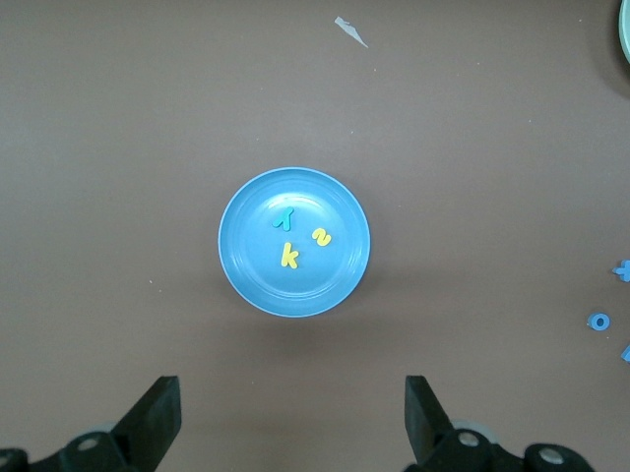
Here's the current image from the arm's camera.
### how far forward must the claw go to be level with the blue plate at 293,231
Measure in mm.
354 millimeters.

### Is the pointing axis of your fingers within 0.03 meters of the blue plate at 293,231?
No

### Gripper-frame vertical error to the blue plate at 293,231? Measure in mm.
Up 43 millimeters.

